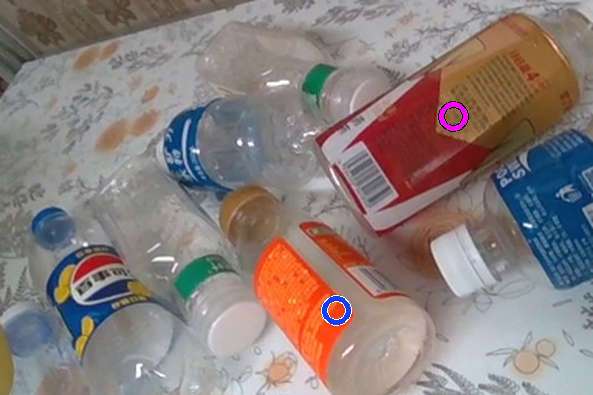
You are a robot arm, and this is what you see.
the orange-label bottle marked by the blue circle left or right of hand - Right
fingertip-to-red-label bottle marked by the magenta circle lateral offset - 7.9 cm to the right
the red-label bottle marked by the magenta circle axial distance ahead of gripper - 21.5 cm
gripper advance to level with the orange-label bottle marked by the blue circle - 14.1 cm
